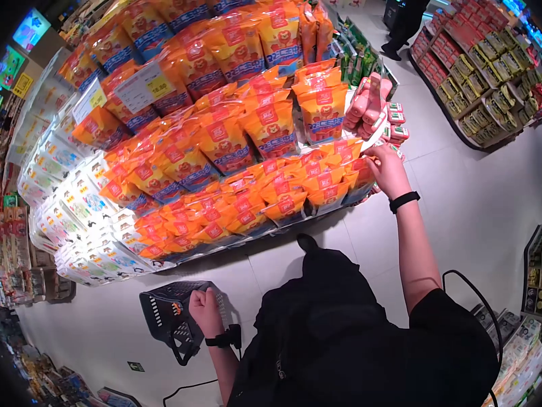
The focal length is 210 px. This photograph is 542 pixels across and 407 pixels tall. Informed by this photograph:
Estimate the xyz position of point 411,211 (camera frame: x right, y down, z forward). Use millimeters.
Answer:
(320, 18, 399)

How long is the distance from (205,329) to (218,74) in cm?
65.9

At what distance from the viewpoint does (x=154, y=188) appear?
565mm

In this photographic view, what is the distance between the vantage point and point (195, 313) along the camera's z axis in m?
0.453

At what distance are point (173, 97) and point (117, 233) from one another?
54.3cm

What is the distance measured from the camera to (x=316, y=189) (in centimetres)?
59.6

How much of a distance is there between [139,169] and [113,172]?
14.8 cm

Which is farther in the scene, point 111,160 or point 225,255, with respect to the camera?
point 225,255

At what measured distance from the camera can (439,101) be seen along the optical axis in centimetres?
173.6

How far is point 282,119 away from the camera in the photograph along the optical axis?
0.504 meters

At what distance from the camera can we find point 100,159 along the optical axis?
0.527m

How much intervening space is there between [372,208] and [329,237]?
0.468m

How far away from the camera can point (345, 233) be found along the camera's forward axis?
1.658 metres

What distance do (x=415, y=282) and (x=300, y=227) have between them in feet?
3.804

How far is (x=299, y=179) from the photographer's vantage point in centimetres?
60.0

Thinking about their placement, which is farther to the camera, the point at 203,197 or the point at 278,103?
the point at 203,197

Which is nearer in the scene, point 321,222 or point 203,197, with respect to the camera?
point 203,197

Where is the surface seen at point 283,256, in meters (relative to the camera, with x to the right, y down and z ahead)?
(0.094, 0.415, 1.607)

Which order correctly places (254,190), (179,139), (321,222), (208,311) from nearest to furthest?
(208,311)
(179,139)
(254,190)
(321,222)

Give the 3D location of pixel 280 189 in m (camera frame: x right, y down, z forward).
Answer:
(0.027, -0.042, 0.621)

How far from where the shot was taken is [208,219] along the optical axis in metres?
0.642

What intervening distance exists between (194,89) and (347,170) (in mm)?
513

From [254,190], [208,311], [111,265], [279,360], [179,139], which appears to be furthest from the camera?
[111,265]
